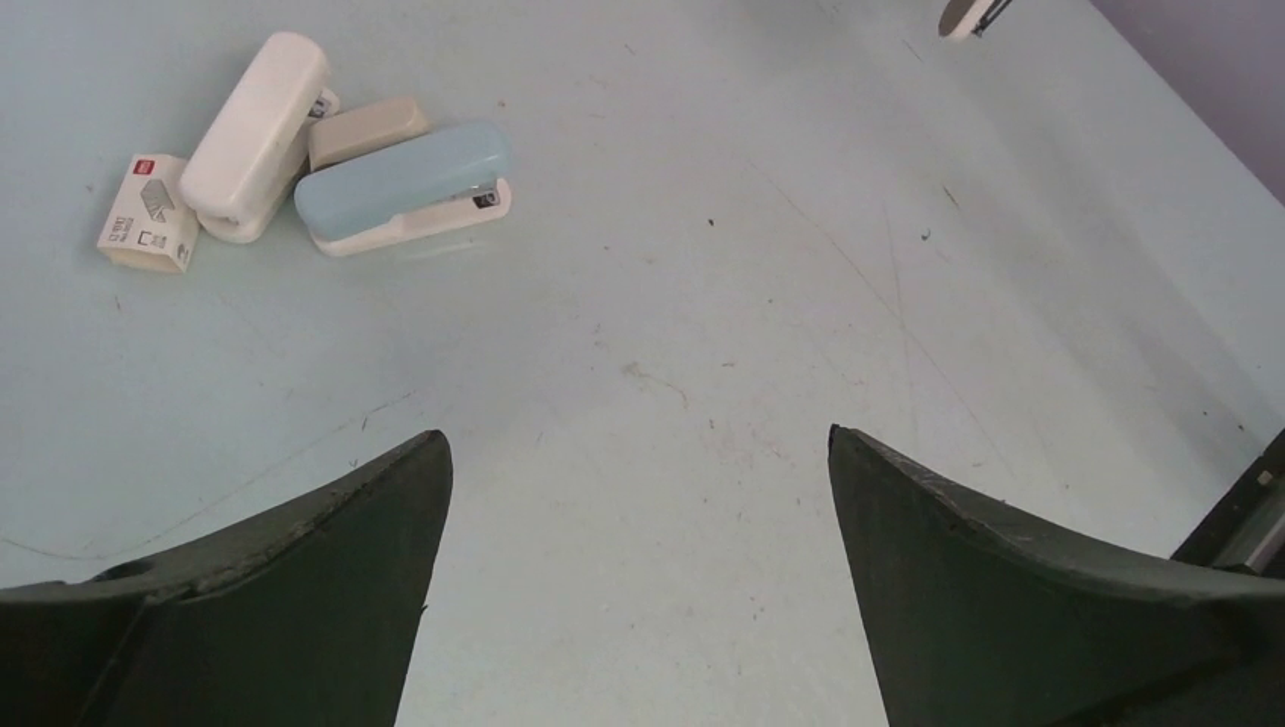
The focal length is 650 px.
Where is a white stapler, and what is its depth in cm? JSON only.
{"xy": [258, 137], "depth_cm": 30.7}
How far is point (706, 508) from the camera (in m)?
0.337
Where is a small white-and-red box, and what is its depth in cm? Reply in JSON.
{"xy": [147, 217], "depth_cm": 30.3}
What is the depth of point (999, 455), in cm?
39.5
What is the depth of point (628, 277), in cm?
37.6
